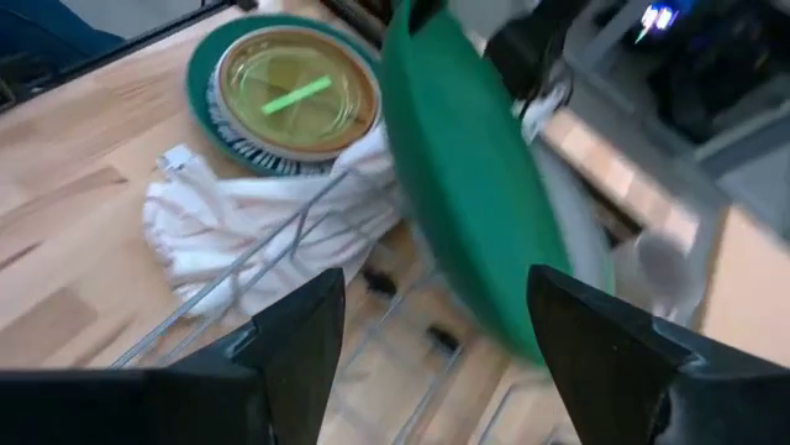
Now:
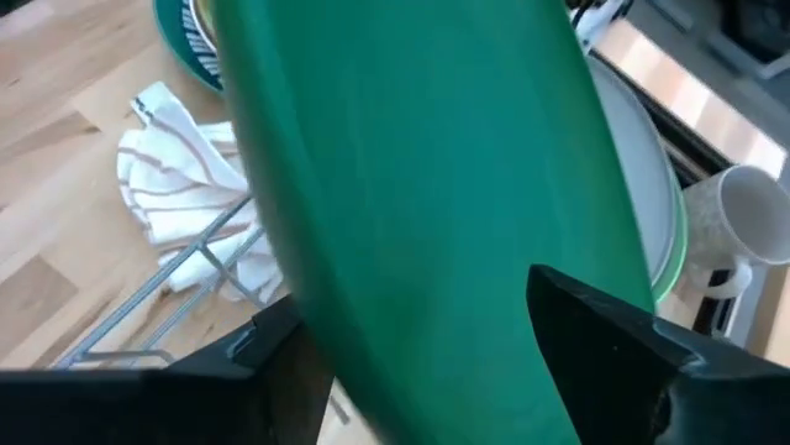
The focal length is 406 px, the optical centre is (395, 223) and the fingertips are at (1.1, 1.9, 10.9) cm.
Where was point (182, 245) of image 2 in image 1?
[198, 278]
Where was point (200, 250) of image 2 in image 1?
[230, 278]
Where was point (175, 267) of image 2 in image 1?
[205, 294]
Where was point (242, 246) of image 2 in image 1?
[250, 281]
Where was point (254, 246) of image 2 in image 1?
[258, 283]
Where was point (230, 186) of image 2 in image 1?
[238, 231]
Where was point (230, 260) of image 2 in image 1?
[240, 291]
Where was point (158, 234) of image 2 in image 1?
[180, 268]
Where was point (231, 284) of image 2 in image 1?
[235, 314]
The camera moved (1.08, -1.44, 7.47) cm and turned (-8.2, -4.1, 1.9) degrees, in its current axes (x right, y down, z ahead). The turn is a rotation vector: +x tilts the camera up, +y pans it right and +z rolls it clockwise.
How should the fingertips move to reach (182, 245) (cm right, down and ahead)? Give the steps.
Match in image 1: (198, 278)
Lens distortion: small
With the camera's turn undone = (198, 278) rotated by (8.2, 4.1, -1.9) degrees = (235, 225)
Disparity in x = 235 - 182 = 53 px
Pixels from centre = 235 - 395 = -160 px
Depth = (focal length × move right - pixels from centre × move ahead) / disparity = (406 × 1.08 - (-160) × 7.47) / 53 = (438.48 - (-1195.2)) / 53 = 1633.68 / 53 = 30.8 cm
Right of the camera ≈ -16.3 cm
Down from the camera ≈ 1.7 cm
Offset = (right, down, depth) - fingertips = (-16.3, 1.7, 30.8) - (1.1, 1.9, 10.9) = (-17.4, -0.2, 19.9) cm
Between the fingers? no
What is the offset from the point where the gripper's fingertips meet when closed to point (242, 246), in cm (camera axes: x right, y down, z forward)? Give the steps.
Match in image 1: (250, 281)
Lens distortion: small
With the camera's turn undone = (250, 281) rotated by (8.2, 4.1, -1.9) degrees = (284, 226)
Disparity in x = 284 - 242 = 42 px
Pixels from centre = 284 - 395 = -111 px
Depth = (focal length × move right - pixels from centre × move ahead) / disparity = (406 × 1.08 - (-111) × 7.47) / 42 = (438.48 - (-829.17)) / 42 = 1267.65 / 42 = 30.2 cm
Right of the camera = (x - centre x) × depth / focal length = (242 - 395) × 30.2 / 406 = -11.4 cm
Down from the camera = (y - centre y) × depth / focal length = (246 - 223) × 30.2 / 406 = 1.7 cm
Offset = (right, down, depth) - fingertips = (-11.4, 1.7, 30.2) - (1.1, 1.9, 10.9) = (-12.5, -0.2, 19.3) cm
Between the fingers? no
